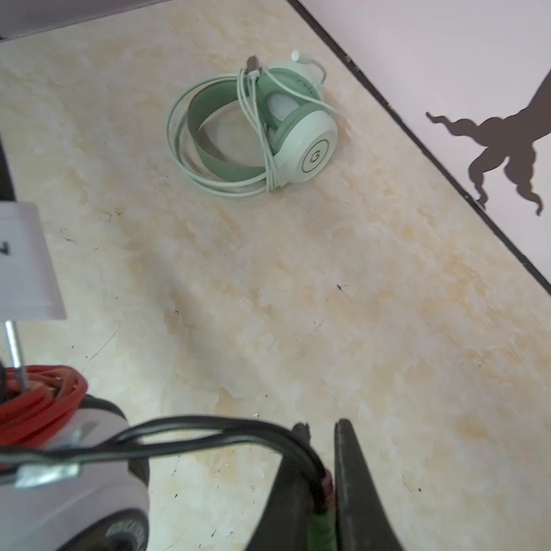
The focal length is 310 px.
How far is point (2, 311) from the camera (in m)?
0.080
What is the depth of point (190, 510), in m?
0.306
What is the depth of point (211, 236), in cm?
40.6
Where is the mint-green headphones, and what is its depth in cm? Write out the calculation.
Position in the image: (278, 96)
Endpoints: (169, 148), (330, 105)
Apparent size = √((330 - 169)² + (148 - 105)²) = 167 px
Real size ≈ 22.7 cm
Distance = focal length × real size / apparent size = 310 × 22.7 / 167 = 42.1 cm
